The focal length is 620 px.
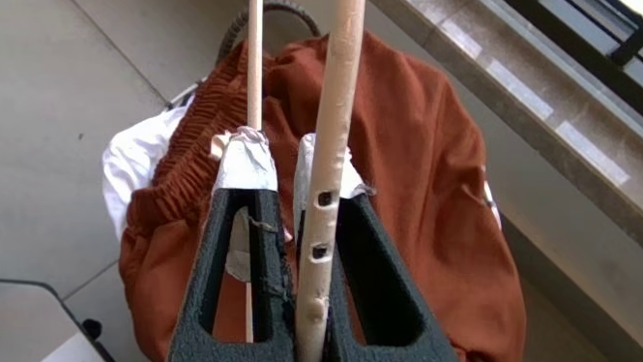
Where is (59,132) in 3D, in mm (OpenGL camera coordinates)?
(-413, 78, -945)

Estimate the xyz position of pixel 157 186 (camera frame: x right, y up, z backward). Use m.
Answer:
(-0.149, -0.004, -0.554)

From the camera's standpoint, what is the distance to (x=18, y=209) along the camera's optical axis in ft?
2.892

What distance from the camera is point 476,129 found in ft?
1.981

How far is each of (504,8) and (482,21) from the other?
0.038 metres

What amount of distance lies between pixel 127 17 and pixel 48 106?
21.6cm

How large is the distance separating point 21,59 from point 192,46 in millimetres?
288

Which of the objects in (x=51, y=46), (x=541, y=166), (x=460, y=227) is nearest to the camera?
(x=460, y=227)

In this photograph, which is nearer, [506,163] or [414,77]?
[414,77]

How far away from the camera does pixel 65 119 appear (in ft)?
3.131

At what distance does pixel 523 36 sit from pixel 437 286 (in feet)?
1.386

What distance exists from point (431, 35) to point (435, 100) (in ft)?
0.837

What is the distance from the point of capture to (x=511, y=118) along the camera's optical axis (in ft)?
2.603

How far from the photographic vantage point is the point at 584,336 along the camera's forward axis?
95.9 cm

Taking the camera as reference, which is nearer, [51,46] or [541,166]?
[541,166]

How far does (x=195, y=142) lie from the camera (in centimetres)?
54.8

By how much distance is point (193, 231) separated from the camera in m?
0.530

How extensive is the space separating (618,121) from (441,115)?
30.4cm

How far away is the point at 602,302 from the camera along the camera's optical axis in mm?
896

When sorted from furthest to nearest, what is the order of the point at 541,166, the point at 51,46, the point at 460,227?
1. the point at 51,46
2. the point at 541,166
3. the point at 460,227

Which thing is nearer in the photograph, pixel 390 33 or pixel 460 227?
pixel 460 227

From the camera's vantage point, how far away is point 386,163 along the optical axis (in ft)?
1.796

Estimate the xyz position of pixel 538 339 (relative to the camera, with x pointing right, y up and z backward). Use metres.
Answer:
(0.307, -0.226, -0.951)
